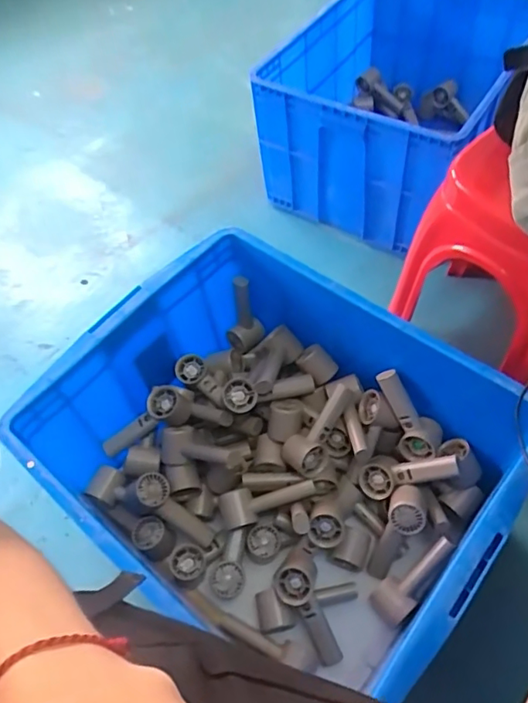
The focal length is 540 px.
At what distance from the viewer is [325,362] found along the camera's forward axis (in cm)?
90.6

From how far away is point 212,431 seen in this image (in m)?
0.961

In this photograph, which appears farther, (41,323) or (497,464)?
(41,323)

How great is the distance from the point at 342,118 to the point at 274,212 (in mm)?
364

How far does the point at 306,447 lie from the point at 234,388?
15.0cm

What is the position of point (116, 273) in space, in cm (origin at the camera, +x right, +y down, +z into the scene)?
(-34.9, -18.4, 128.6)

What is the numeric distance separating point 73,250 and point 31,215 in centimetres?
21.7

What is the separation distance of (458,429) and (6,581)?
2.374 ft

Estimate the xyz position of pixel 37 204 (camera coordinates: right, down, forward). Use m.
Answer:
(-0.592, -0.385, 1.428)

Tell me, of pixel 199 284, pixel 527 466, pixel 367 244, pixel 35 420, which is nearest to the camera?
pixel 527 466

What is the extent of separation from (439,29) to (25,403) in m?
1.287

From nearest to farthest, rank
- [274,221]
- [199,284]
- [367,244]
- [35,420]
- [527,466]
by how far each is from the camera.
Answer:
1. [527,466]
2. [35,420]
3. [199,284]
4. [367,244]
5. [274,221]

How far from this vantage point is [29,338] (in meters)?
1.209

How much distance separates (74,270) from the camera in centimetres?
130.4

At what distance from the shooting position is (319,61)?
1237mm

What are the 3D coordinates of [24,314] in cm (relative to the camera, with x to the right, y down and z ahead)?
(-56.1, -8.6, 127.7)

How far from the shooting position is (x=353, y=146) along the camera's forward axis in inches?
42.73

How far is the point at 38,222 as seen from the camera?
4.764 feet

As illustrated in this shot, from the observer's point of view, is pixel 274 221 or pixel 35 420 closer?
pixel 35 420

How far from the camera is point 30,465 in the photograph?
681mm

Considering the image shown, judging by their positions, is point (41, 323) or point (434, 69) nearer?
point (41, 323)

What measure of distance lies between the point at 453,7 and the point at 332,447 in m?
1.095

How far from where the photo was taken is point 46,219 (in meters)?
1.433
